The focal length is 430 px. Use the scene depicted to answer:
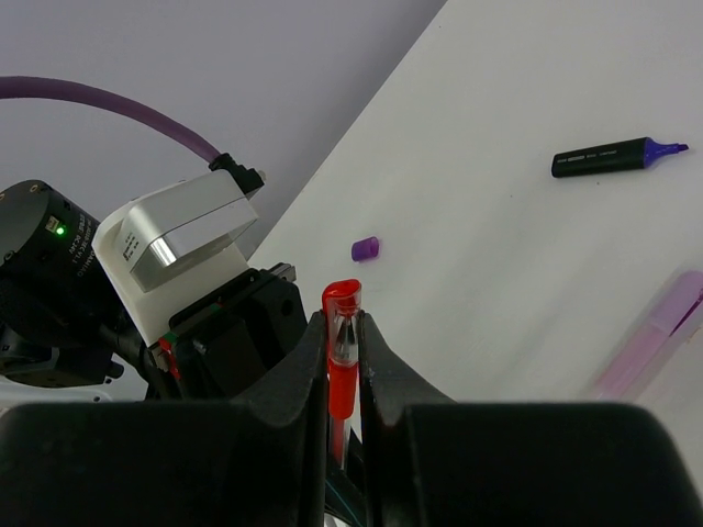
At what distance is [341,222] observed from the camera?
0.585 meters

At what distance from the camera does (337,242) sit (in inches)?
22.52

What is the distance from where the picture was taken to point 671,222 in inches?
12.46

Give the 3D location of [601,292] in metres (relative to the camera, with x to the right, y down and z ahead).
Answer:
(0.194, 0.022, 0.329)

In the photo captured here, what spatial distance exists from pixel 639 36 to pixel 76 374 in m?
0.538

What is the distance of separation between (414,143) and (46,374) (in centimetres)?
45.5

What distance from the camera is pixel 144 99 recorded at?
583 millimetres

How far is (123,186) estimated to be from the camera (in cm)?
62.5

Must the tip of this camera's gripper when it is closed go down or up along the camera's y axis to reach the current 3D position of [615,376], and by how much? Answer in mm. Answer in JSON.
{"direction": "down", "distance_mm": 56}

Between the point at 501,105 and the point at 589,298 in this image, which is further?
the point at 501,105

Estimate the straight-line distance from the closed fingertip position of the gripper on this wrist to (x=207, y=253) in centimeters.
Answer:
6.2

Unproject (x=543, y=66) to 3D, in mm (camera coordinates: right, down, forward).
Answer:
(210, -215, 461)

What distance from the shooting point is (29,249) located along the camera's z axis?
186 mm

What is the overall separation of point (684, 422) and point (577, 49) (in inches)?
14.42

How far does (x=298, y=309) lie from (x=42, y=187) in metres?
0.132

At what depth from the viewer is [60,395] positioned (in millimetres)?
380

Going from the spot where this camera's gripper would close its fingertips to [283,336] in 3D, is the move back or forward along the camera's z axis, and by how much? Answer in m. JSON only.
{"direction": "forward", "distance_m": 0.047}

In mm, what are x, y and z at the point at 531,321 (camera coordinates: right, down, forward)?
(151, 47, 357)

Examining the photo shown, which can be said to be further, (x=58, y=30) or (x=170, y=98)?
(x=170, y=98)

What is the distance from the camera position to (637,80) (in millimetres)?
381

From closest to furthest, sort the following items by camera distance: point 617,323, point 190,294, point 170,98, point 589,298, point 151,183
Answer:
point 190,294, point 617,323, point 589,298, point 170,98, point 151,183

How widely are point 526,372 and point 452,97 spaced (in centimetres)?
35.8

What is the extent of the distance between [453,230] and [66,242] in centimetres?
35.0

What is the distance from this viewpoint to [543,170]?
16.08 inches

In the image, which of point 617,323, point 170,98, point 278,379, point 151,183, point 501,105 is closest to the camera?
point 278,379

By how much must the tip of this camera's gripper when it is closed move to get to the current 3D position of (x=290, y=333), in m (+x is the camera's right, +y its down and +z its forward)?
(-0.025, 0.011, 0.050)

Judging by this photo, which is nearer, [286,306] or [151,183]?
[286,306]
